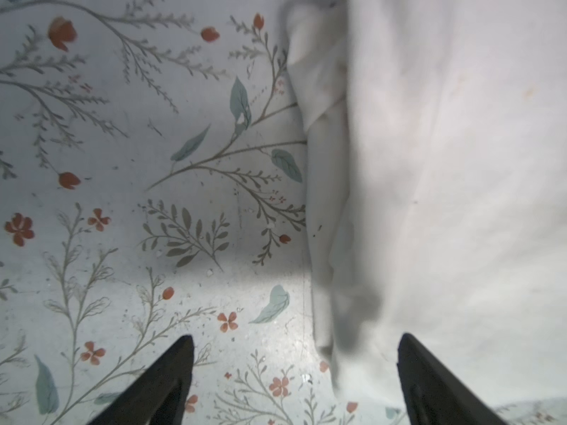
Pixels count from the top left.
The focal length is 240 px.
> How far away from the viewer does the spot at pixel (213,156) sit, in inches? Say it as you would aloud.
Five inches.
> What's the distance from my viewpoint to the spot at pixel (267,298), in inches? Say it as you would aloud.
Six inches.
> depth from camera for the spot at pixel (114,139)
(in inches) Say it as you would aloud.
Five inches.
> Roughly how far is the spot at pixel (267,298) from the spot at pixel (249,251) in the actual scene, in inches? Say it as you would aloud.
One inch.
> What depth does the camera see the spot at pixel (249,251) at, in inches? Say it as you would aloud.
Six inches.
